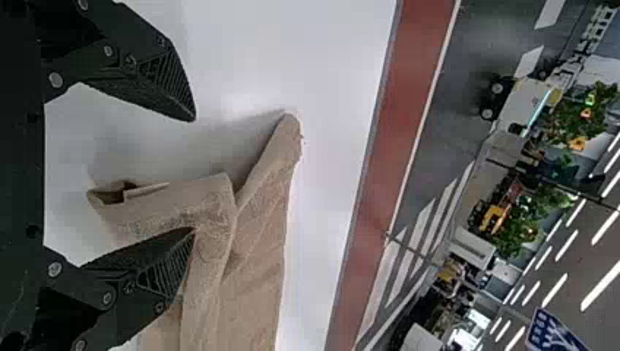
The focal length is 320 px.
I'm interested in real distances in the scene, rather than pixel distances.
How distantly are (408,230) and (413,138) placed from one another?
189.1 centimetres

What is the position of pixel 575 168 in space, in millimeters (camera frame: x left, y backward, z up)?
(-4549, -5377, 91)

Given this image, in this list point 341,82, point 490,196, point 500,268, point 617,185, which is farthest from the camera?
point 500,268

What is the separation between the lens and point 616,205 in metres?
7.351

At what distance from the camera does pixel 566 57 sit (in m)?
10.533

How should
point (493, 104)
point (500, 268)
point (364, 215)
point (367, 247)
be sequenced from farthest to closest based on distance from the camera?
point (500, 268) > point (493, 104) > point (367, 247) > point (364, 215)

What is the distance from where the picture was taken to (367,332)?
5350mm

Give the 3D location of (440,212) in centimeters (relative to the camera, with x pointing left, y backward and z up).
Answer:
(-234.1, -566.1, -69.2)

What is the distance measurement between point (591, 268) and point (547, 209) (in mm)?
5872

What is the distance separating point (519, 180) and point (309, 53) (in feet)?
47.357

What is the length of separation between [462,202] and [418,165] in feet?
13.638

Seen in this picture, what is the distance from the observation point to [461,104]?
380.6 cm

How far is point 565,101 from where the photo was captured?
7.638 m

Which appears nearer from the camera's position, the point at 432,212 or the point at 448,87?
the point at 448,87

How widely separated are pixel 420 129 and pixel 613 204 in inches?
307.58

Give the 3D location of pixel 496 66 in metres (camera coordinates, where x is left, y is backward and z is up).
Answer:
(-2.557, -4.313, 1.480)

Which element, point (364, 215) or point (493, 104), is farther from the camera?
point (493, 104)

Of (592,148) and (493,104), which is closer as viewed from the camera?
(493,104)

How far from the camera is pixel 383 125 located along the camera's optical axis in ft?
7.816

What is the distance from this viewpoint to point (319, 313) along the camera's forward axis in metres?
0.668

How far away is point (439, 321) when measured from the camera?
919.3 cm

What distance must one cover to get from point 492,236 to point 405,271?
5.067 m

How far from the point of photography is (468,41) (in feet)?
9.988
